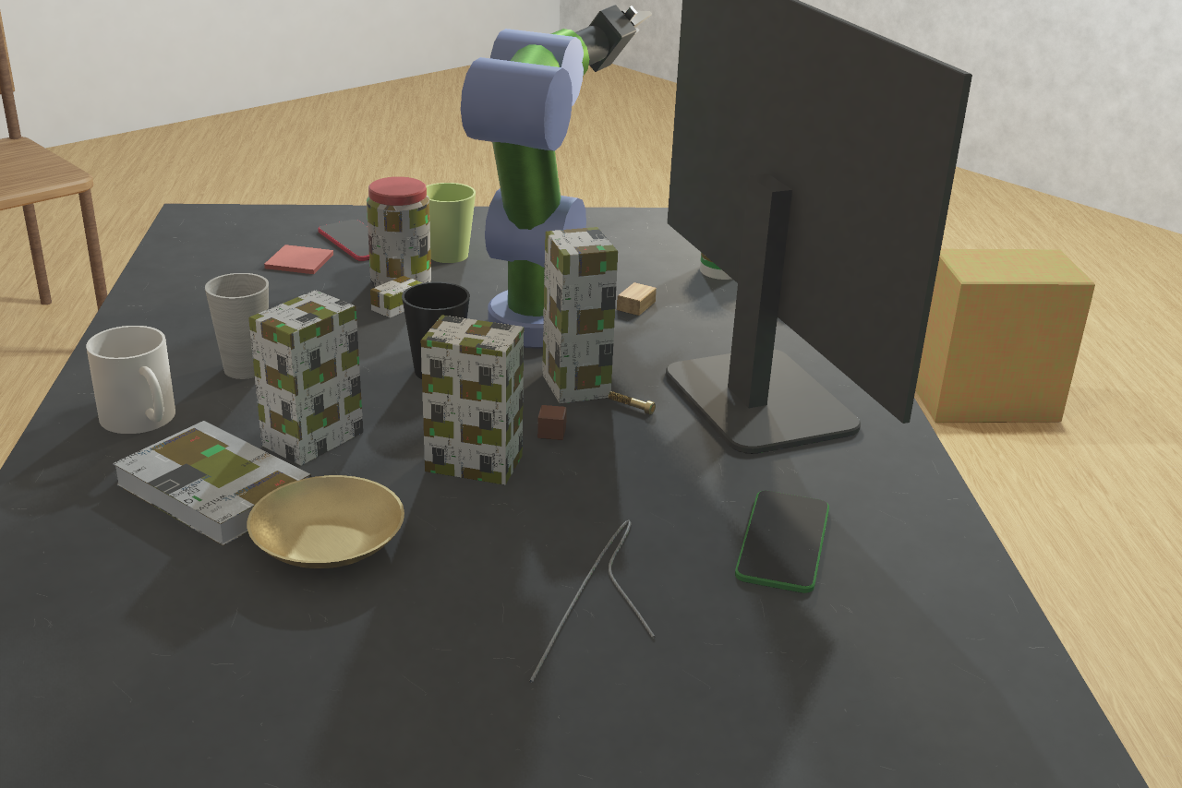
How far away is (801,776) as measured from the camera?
1.017 meters

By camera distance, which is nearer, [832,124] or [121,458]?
[832,124]

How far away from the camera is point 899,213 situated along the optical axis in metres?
1.219

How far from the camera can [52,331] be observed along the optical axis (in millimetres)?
3314

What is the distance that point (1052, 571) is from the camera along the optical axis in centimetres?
255.1

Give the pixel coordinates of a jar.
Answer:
[398, 230]

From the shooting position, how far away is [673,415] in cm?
151.7

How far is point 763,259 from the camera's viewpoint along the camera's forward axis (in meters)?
1.430

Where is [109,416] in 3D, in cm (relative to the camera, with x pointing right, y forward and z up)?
(-53.8, 143.0, -2.5)

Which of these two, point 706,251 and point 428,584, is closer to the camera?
point 428,584

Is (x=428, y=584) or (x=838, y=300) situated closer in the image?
(x=428, y=584)

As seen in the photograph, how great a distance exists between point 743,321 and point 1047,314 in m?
1.683

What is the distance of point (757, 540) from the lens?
128.5 cm

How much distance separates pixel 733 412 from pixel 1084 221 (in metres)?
3.217

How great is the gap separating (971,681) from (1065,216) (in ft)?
11.676

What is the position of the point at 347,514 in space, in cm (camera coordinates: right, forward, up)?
(-24.8, 130.4, -12.3)

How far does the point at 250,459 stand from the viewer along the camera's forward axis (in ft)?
4.429

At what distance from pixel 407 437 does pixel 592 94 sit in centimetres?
419.7
